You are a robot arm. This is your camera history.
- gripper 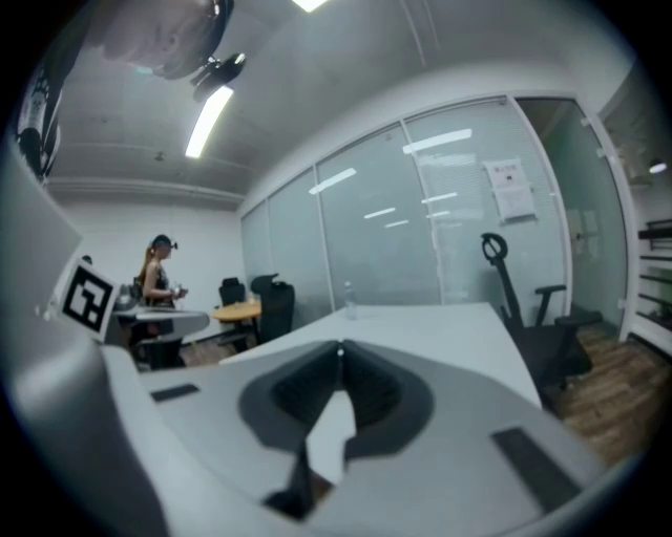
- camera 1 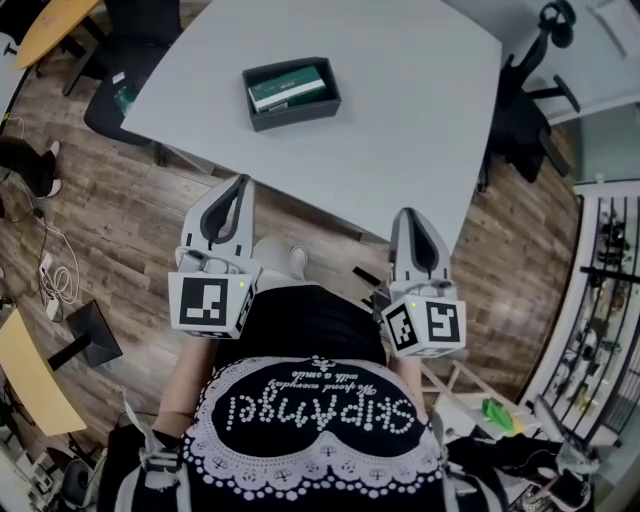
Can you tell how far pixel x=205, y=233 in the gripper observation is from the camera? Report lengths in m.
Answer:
2.58 metres.
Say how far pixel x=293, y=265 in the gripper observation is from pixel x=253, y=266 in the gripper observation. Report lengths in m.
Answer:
1.20 metres.
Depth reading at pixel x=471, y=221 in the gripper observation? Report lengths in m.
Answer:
0.95 metres.
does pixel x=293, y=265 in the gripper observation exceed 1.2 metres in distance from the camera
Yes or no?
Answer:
Yes.
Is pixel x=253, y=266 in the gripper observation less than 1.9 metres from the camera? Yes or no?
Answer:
No.
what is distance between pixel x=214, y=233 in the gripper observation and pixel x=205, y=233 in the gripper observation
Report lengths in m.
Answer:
0.19 metres.
